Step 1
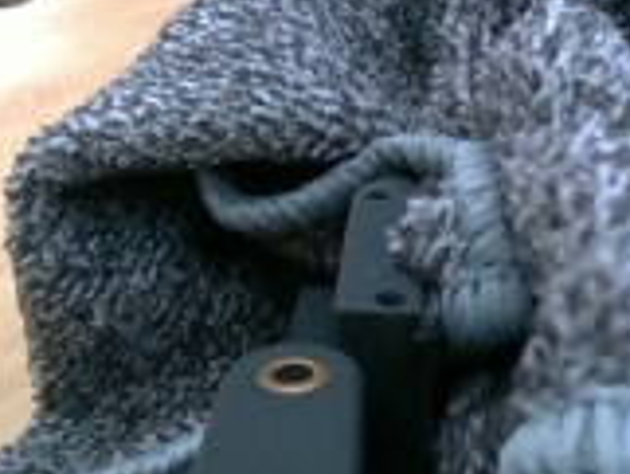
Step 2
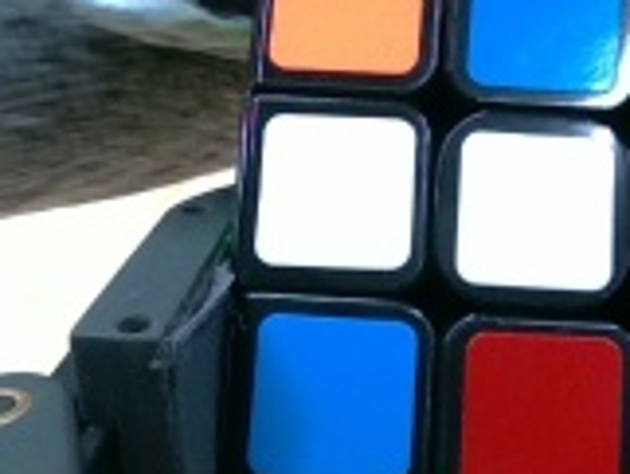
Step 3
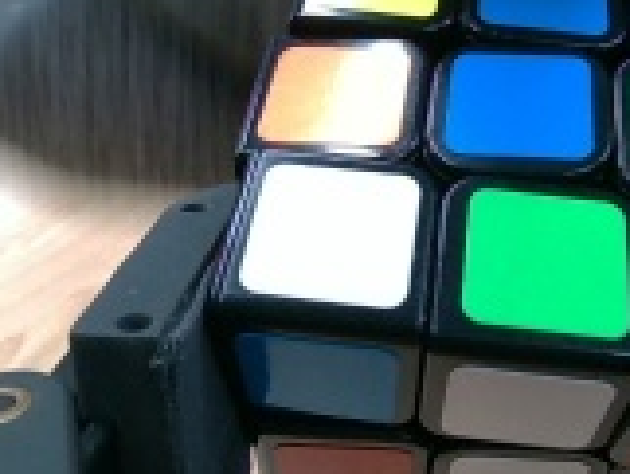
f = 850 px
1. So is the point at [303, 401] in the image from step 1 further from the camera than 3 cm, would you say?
yes
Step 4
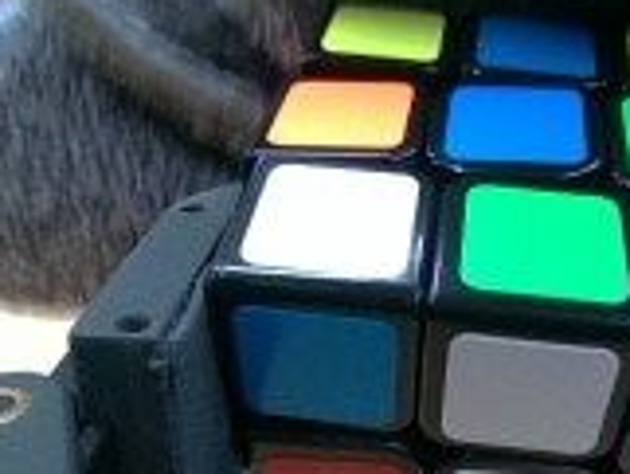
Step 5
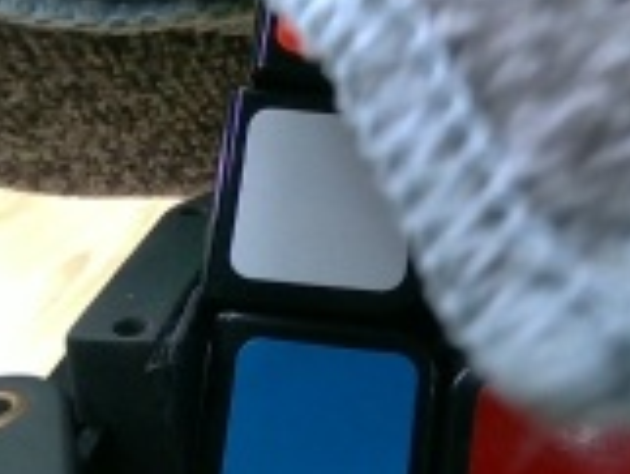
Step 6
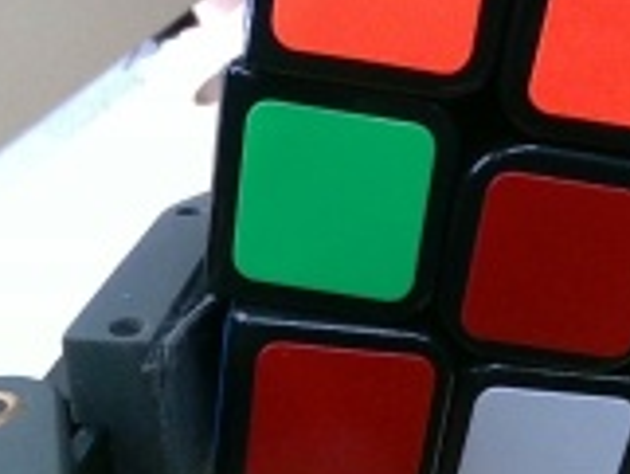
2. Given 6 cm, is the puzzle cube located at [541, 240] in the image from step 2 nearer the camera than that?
no
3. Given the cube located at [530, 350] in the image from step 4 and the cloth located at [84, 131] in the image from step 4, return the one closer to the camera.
Comparing the cube located at [530, 350] in the image from step 4 with the cloth located at [84, 131] in the image from step 4, the nearer to the camera is the cube.
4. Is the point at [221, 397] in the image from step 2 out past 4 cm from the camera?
yes
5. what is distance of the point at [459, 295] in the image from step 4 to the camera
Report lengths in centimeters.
The scene depth at the point at [459, 295] in the image from step 4 is 7.4 cm.
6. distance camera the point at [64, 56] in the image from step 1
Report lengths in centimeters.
The point at [64, 56] in the image from step 1 lies at roughly 41.2 cm from the camera.
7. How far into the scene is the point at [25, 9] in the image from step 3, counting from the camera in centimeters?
Along the camera's viewing axis, the point at [25, 9] in the image from step 3 is 15.1 cm out.
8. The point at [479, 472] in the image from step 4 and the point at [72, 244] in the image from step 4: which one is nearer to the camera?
Of the point at [479, 472] in the image from step 4 and the point at [72, 244] in the image from step 4, the lower depth value goes to the point at [479, 472] in the image from step 4.
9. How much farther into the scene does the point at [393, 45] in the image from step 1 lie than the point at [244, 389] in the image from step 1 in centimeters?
Compared with the point at [244, 389] in the image from step 1, the point at [393, 45] in the image from step 1 is farther from the lens by 6.3 cm.
